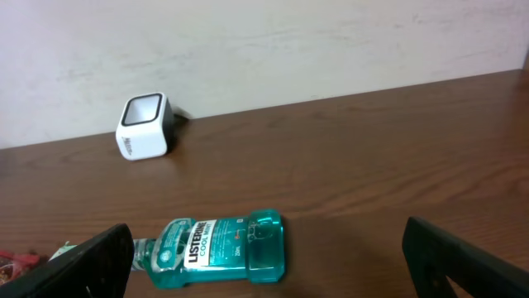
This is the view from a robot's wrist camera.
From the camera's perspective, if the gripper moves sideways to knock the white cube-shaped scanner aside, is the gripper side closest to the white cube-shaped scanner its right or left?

left

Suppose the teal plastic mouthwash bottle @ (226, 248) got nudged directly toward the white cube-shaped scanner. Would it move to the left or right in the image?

left

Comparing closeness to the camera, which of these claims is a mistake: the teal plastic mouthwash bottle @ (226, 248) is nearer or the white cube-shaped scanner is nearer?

the white cube-shaped scanner is nearer

